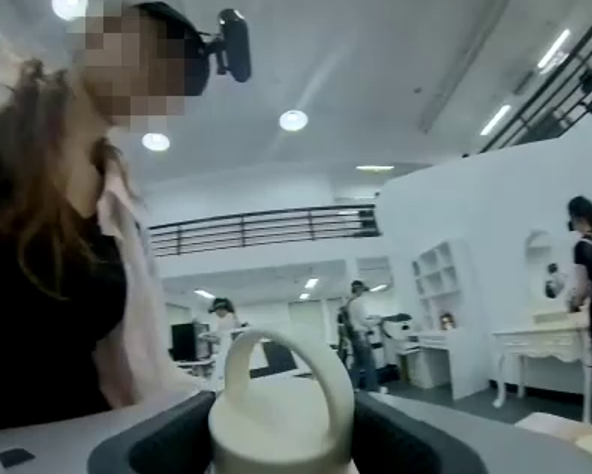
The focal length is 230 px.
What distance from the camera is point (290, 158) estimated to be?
6244 mm

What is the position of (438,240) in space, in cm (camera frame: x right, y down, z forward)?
(209.1, -0.7, 306.9)

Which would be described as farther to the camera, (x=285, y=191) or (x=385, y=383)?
(x=285, y=191)

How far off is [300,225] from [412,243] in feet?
8.148

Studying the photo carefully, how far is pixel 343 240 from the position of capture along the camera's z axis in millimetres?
4716

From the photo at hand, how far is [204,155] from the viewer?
18.068ft

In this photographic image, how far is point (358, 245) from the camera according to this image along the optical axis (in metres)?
4.697

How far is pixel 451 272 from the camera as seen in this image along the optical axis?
102.31 inches

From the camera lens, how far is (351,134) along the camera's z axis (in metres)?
5.922

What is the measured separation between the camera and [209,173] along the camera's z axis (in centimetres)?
598.7

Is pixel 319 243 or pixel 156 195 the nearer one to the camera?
pixel 319 243

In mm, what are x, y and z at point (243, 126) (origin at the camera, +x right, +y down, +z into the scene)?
(-1181, -2592, 5088)

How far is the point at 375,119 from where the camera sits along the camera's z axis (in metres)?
5.577

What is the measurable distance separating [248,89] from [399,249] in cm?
437.5

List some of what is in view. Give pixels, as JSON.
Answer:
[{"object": "lid", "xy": [275, 449]}]

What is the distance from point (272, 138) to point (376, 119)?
272.5 cm

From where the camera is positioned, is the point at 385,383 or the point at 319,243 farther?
the point at 319,243

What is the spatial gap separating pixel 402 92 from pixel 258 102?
336.5 centimetres
